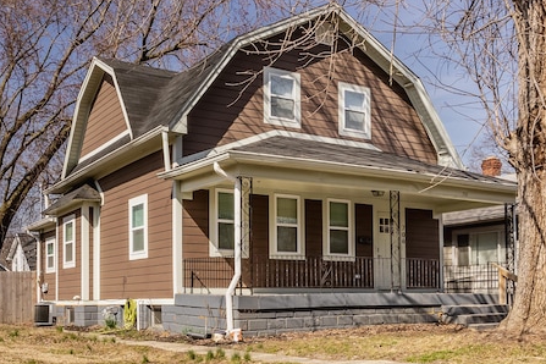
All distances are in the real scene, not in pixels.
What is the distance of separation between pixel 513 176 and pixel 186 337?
18.5 m

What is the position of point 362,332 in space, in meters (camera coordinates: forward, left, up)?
(13.19, -1.54, -2.60)

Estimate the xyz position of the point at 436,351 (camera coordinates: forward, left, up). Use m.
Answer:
(8.81, -1.88, -1.94)

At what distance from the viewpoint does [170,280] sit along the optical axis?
15142 millimetres

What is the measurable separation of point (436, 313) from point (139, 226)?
659 cm

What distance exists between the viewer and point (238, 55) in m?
16.4

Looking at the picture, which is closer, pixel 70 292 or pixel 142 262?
pixel 142 262

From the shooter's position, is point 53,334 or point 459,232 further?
point 459,232

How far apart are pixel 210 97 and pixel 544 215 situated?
27.7 ft

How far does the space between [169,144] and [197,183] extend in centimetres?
120

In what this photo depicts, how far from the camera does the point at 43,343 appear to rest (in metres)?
12.7

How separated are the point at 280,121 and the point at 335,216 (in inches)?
99.3

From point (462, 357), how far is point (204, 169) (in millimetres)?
6880

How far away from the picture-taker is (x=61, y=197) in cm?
2165

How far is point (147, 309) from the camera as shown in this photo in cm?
1607

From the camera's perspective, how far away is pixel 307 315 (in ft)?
45.5

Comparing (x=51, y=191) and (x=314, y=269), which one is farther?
(x=51, y=191)

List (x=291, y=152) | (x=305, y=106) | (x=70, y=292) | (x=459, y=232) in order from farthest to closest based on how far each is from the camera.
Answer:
(x=459, y=232), (x=70, y=292), (x=305, y=106), (x=291, y=152)

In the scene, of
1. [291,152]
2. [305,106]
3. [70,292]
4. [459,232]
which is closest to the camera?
[291,152]

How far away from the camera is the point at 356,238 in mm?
17639

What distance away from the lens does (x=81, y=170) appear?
62.1 feet

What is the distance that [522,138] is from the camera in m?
9.16

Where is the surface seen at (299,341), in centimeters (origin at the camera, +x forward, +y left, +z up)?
(1178, -41, -246)
